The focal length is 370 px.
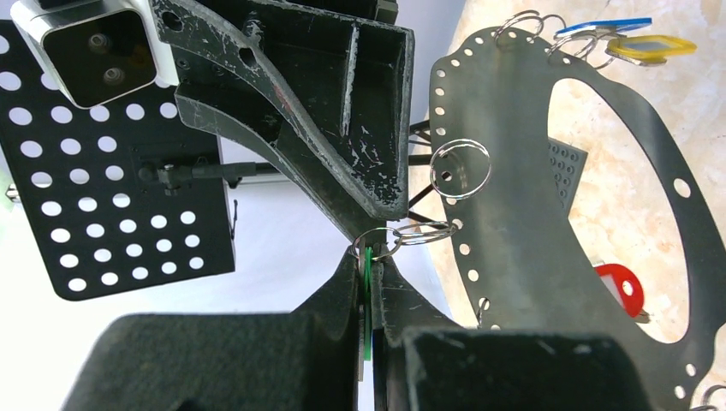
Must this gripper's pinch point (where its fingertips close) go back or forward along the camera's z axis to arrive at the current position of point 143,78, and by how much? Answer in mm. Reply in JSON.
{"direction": "forward", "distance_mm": 35}

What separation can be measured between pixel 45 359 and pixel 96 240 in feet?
1.03

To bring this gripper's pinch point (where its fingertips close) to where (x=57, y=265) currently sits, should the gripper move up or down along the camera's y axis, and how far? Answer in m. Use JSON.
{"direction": "down", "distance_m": 0.072}

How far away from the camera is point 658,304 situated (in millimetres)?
370

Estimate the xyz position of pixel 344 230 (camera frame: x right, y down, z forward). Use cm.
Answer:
(-1.0, 1.0, 14.7)

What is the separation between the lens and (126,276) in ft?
1.96

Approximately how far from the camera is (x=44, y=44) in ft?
0.47

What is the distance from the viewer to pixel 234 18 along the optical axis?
0.14m

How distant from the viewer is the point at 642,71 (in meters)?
0.37

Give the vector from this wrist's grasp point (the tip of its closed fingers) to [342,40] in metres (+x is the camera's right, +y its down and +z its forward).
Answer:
(-0.011, -0.087, 0.002)

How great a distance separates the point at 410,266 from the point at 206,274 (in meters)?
0.47

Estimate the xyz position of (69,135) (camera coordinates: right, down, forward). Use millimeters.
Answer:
(-411, -96, 502)

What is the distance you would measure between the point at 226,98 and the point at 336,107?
0.06 metres

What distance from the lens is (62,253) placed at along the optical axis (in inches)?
21.59

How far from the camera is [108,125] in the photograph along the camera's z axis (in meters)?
0.52

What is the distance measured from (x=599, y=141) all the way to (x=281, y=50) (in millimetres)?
405

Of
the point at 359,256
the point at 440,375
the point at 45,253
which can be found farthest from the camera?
the point at 45,253

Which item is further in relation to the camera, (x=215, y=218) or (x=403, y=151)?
(x=215, y=218)

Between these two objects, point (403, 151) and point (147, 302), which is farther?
point (147, 302)

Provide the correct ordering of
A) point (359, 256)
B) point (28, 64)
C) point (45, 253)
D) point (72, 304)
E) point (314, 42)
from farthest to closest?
point (72, 304), point (45, 253), point (28, 64), point (314, 42), point (359, 256)

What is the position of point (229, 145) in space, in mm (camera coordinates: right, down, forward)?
(-237, -103, 628)

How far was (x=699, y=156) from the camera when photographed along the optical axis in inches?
12.84

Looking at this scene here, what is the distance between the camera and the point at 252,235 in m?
0.90

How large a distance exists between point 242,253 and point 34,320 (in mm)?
403

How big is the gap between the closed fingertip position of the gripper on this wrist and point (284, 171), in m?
0.05

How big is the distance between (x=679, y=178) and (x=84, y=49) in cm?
45.2

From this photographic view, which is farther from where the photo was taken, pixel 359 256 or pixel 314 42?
pixel 314 42
